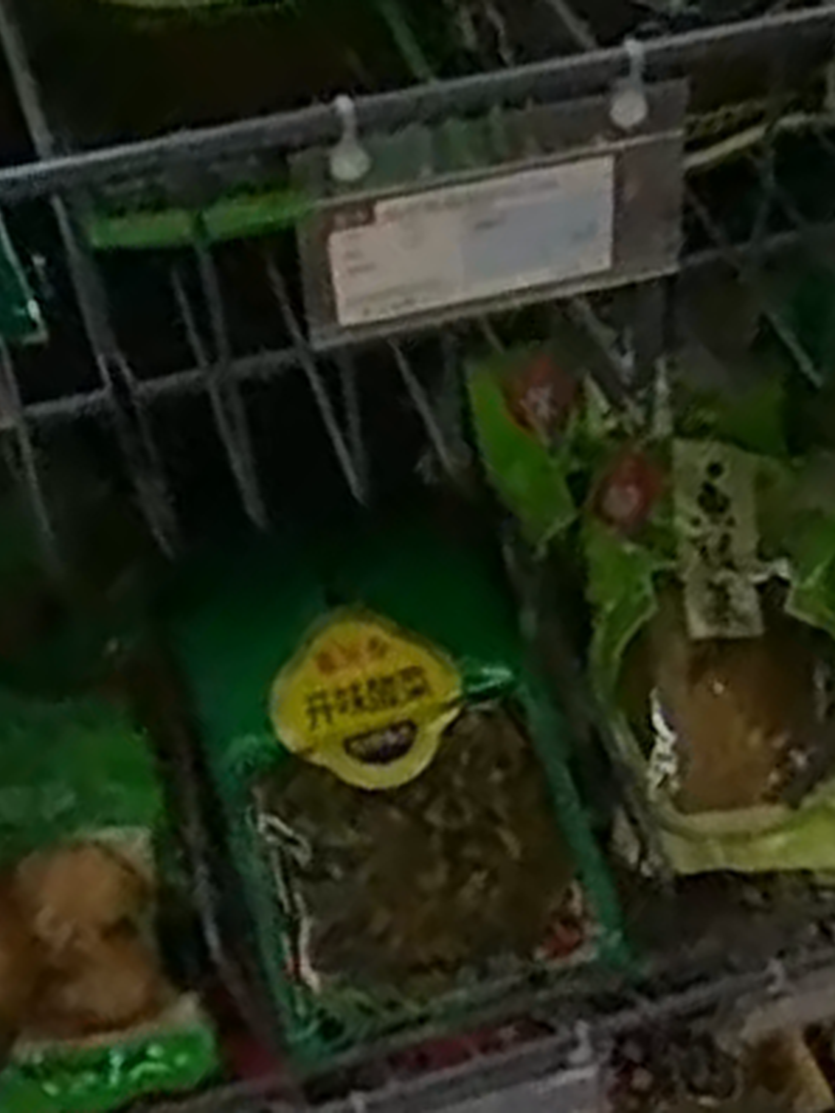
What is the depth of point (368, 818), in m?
0.71
